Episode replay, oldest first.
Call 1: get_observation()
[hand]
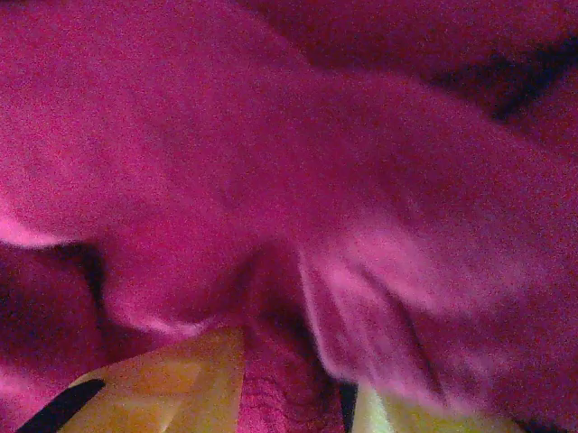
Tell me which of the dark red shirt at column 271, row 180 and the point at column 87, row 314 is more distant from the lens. The point at column 87, row 314.
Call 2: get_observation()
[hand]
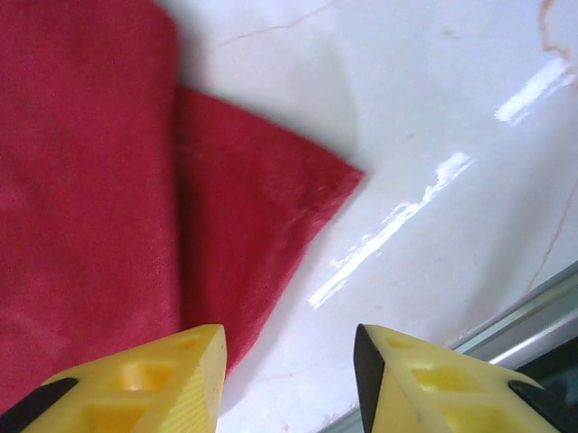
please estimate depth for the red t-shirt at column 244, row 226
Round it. 14 cm.
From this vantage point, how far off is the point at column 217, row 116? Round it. 12 cm.
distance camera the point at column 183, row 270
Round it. 16 cm.
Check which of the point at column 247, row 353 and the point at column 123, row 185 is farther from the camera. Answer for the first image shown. The point at column 247, row 353.
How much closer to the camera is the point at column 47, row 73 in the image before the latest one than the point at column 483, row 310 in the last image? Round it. 8 cm.
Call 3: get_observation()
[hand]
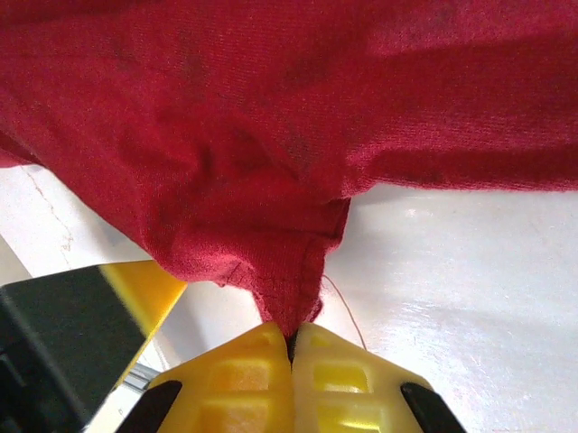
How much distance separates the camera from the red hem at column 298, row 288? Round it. 11 cm.
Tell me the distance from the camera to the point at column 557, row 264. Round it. 9 cm.
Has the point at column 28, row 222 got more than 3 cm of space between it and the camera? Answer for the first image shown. Yes.
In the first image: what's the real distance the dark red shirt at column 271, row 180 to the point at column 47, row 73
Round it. 4 cm.
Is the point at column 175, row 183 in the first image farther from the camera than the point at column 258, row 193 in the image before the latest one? No.
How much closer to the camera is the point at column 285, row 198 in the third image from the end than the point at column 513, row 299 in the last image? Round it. 4 cm.
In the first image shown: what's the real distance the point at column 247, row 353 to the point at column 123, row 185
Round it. 5 cm.
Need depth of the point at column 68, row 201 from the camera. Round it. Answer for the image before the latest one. 16 cm.
